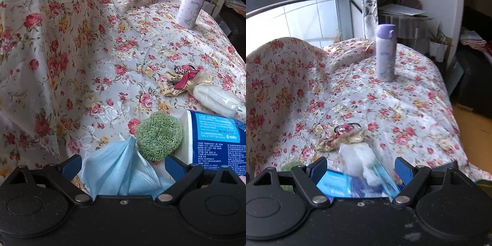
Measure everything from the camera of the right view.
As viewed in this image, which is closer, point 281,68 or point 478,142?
point 281,68

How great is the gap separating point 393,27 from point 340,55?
26.9 cm

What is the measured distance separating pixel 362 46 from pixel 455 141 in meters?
0.520

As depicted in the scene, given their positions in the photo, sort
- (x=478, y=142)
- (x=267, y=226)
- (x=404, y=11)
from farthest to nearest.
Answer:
(x=478, y=142) → (x=404, y=11) → (x=267, y=226)

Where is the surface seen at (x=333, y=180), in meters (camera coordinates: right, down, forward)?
(-0.050, 0.082, 0.188)

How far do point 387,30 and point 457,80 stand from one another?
2.349 feet

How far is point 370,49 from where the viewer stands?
55.8cm

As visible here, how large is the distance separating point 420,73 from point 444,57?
2.089 feet

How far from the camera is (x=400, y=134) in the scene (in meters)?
0.307

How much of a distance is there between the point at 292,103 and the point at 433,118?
375 mm

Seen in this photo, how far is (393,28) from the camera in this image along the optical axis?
0.313m

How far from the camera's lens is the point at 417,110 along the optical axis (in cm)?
33.4

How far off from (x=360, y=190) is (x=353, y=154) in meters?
0.064

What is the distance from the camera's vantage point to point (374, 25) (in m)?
0.699

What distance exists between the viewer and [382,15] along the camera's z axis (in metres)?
0.632

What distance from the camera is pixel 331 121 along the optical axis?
0.338 m

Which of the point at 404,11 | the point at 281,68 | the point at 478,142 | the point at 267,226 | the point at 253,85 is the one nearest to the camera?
the point at 267,226

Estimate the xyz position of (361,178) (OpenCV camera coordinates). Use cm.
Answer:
(-1.0, 7.8, 19.0)

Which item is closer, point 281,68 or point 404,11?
point 281,68

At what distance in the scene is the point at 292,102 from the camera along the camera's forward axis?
0.359 metres

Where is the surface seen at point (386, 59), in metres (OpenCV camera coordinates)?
(0.053, -0.185, 0.381)

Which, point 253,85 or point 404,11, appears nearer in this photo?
point 253,85

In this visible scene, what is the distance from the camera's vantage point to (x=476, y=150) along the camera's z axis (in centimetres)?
67.9
